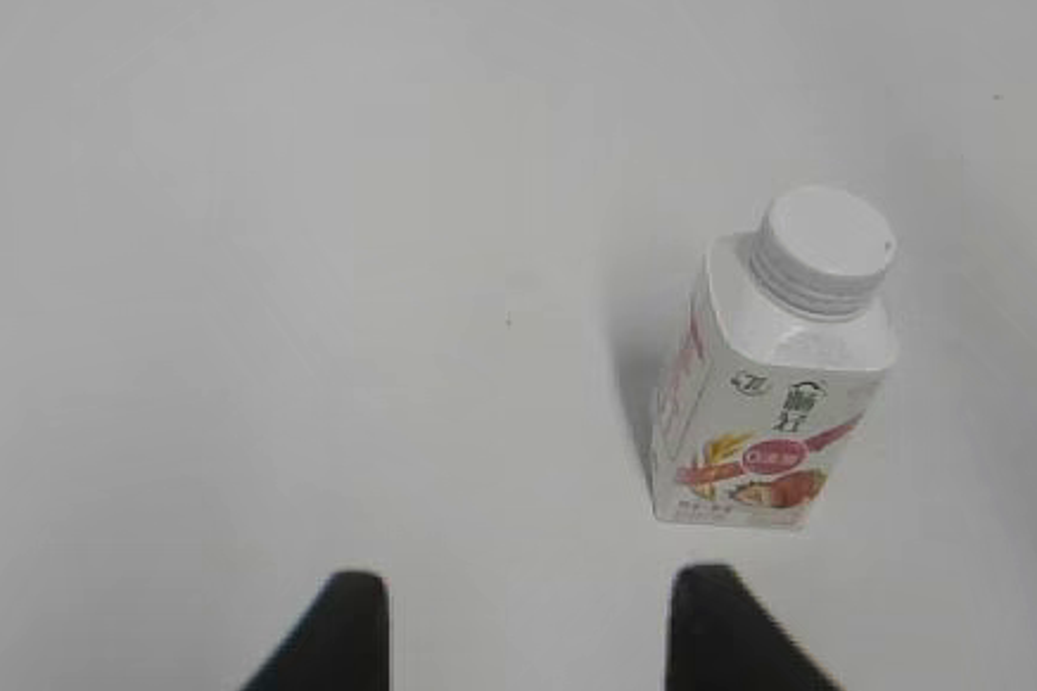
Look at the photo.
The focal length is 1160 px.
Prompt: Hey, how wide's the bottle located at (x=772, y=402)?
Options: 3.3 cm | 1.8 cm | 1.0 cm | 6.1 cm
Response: 6.1 cm

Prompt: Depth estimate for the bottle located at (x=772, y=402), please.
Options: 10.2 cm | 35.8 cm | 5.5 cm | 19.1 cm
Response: 35.8 cm

